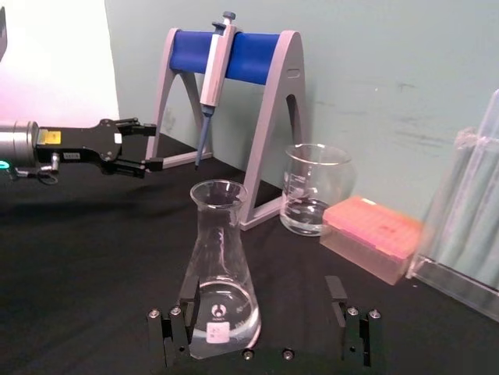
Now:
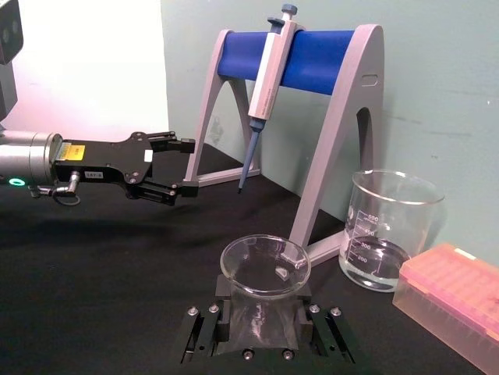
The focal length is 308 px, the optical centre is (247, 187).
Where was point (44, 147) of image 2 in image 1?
[26, 132]
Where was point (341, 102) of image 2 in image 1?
[272, 90]
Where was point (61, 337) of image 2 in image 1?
[59, 287]
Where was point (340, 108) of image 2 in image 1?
[272, 95]
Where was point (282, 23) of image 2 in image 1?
[224, 26]
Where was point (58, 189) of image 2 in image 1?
[42, 168]
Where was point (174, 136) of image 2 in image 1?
[137, 122]
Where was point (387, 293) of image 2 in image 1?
[316, 236]
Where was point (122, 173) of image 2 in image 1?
[97, 153]
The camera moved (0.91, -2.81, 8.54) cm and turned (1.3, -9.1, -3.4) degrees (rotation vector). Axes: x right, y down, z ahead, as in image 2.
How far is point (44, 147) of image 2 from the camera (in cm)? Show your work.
Same point in image 1: (26, 132)
Lens distortion: small
Corrected for the turn = (26, 132) rotated by (-1.3, 9.1, 3.4) degrees = (97, 133)
Disparity in x = 97 - 44 = 53 px
Pixels from centre = 97 - 247 = -150 px
Depth = (focal length × move right - pixels from centre × move ahead) / disparity = (308 × 0.91 - (-150) × 8.54) / 53 = (280.28 - (-1281)) / 53 = 1561.28 / 53 = 29.5 cm
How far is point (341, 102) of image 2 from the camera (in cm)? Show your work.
Same point in image 1: (272, 90)
Lens distortion: small
Corrected for the turn = (272, 90) rotated by (-1.3, 9.1, 3.4) degrees = (328, 98)
Disparity in x = 328 - 341 = -13 px
Pixels from centre = 328 - 247 = 81 px
Depth = (focal length × move right - pixels from centre × move ahead) / disparity = (308 × 0.91 - 81 × 8.54) / (-13) = (280.28 - 691.74) / (-13) = -411.46 / (-13) = 31.7 cm
